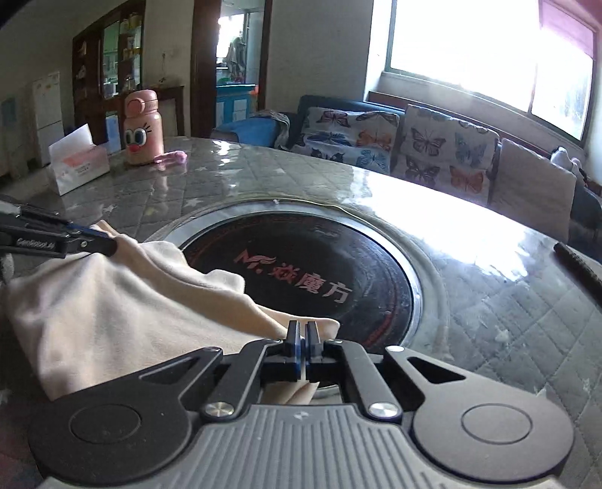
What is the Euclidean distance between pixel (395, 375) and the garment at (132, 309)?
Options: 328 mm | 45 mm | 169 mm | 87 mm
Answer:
169 mm
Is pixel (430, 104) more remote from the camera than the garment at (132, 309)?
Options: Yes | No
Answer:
Yes
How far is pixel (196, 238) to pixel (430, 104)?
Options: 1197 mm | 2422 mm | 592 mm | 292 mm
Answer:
2422 mm
